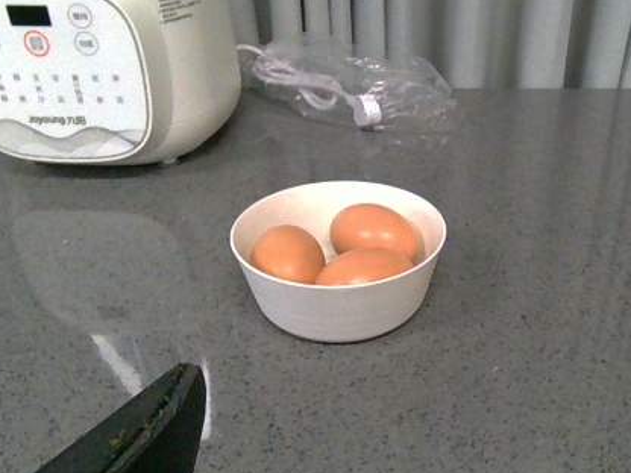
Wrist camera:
[request] After going 8.4cm forward, am I still short of the bowl at 343,305?
[reply] Yes.
[request] Is the bowl at 343,305 left or right of the gripper, and by how much in centimeters? Number only. Positive means right.
[reply] -3.1
